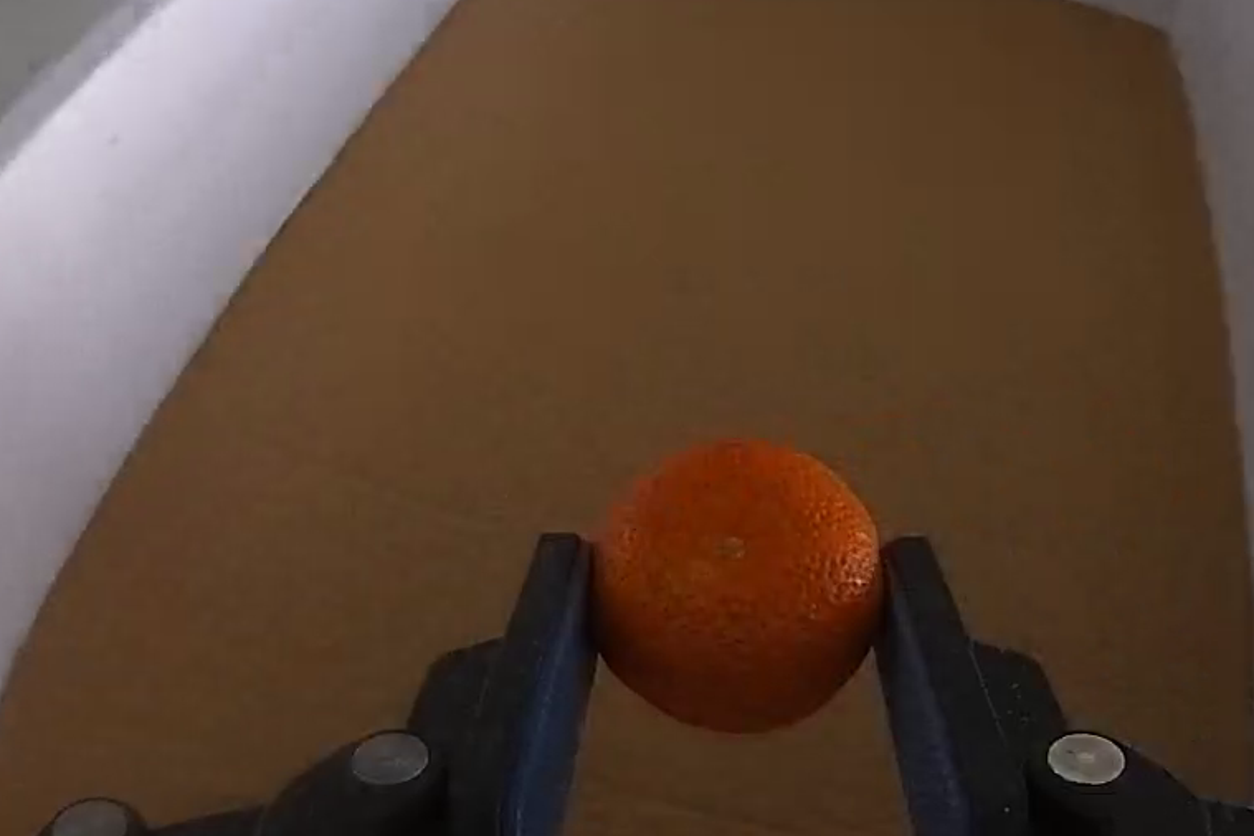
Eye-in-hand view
(1) open gripper how much for the small orange, in m?
Solution: The estimated width of the small orange is 0.031 metres.
